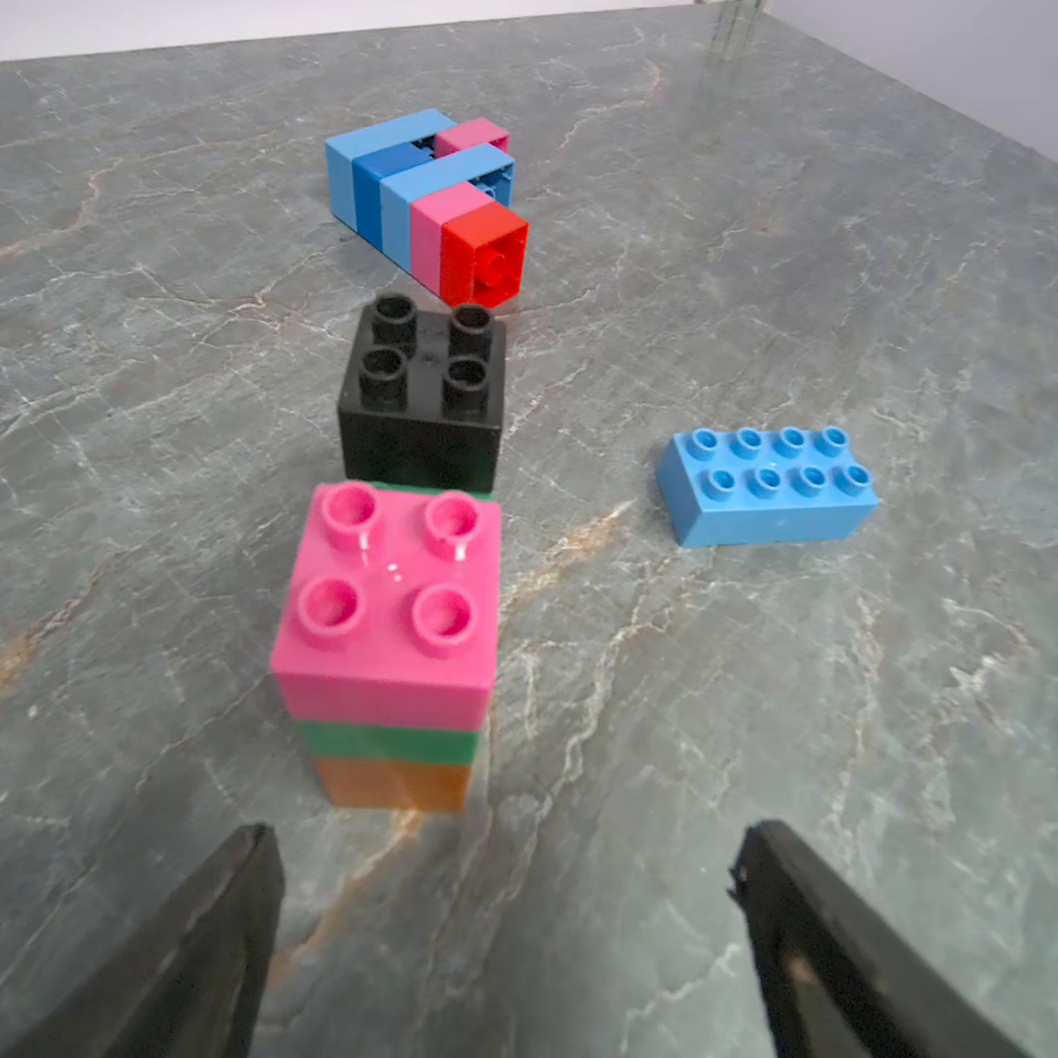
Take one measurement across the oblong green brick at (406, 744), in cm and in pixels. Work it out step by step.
Physical size ≈ 3.1 cm
Endpoints: (301, 738), (476, 748)
Apparent size = √((476 - 301)² + (748 - 738)²) = 175 px
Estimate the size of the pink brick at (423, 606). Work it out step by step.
Physical size ≈ 3.1 cm
Endpoints: (288, 597), (497, 612)
Apparent size = √((497 - 288)² + (612 - 597)²) = 210 px
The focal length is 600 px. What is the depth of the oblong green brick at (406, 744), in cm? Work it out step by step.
Distance = focal length · physical size / apparent size = 600 · 3.1 / 175 = 10.6 cm
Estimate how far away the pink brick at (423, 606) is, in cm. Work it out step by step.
Distance = focal length · physical size / apparent size = 600 · 3.1 / 210 = 8.9 cm
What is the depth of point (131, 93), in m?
0.332
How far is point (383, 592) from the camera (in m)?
0.092
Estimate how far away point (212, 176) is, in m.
0.294
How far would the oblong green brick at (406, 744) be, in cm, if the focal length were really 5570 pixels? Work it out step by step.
Distance = focal length · physical size / apparent size = 5570 · 3.1 / 175 = 98.7 cm
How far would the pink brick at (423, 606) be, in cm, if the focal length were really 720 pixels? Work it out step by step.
Distance = focal length · physical size / apparent size = 720 · 3.1 / 210 = 10.6 cm
